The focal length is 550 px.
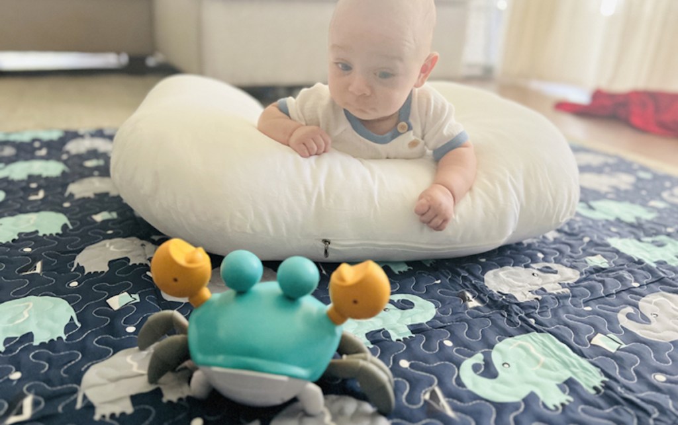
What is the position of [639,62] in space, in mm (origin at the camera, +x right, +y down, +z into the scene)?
(1361, -681, 2494)

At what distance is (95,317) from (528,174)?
0.74m

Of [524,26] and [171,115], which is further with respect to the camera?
[524,26]

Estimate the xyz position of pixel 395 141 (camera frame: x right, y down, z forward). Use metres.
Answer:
(0.10, -0.13, 0.98)

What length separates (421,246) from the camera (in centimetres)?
91

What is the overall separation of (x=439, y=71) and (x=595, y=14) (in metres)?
0.82

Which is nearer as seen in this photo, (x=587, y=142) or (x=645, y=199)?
(x=645, y=199)

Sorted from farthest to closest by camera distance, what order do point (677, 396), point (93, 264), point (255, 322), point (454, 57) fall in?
point (454, 57)
point (93, 264)
point (677, 396)
point (255, 322)

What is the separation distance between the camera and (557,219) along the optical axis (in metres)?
1.01

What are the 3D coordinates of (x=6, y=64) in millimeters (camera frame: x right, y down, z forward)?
(-1637, -731, 2713)

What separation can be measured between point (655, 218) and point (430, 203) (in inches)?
26.3

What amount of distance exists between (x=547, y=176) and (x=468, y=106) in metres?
0.30

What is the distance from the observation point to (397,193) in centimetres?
90

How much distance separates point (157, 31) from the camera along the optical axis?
269 centimetres

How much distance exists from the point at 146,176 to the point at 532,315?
0.64 m

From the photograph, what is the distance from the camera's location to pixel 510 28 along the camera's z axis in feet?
10.2

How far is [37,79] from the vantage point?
2.51m

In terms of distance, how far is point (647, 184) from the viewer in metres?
1.49

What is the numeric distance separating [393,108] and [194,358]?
510 mm

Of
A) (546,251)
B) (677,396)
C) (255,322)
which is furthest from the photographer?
(546,251)

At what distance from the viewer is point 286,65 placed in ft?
7.54

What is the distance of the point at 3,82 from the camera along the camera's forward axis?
239cm

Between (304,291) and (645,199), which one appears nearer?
(304,291)
